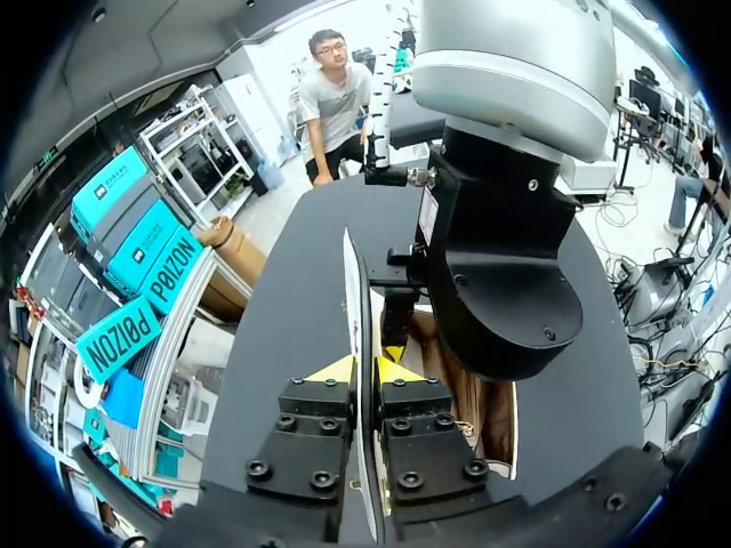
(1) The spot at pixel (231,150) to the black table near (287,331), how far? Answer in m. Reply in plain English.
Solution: The straight-line distance between the spot at pixel (231,150) and the black table near (287,331) is 3.68m.
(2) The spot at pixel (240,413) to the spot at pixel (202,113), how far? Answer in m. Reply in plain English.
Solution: The straight-line distance between the spot at pixel (240,413) and the spot at pixel (202,113) is 4.13m.
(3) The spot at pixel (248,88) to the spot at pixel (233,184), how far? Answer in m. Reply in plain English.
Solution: The straight-line distance between the spot at pixel (248,88) and the spot at pixel (233,184) is 2.02m.
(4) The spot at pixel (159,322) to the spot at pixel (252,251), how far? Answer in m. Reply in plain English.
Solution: The straight-line distance between the spot at pixel (159,322) and the spot at pixel (252,251) is 0.56m.
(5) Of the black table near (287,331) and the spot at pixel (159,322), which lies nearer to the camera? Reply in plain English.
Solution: Between the black table near (287,331) and the spot at pixel (159,322), the one more in the foreground is the black table near (287,331).
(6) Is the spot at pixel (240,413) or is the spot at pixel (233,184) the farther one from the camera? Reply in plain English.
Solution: Measured from the camera, the farther of the spot at pixel (240,413) and the spot at pixel (233,184) is the spot at pixel (233,184).
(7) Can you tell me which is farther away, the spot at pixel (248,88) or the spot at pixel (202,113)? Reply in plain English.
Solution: Of the spot at pixel (248,88) and the spot at pixel (202,113), the one sitting further away is the spot at pixel (248,88).
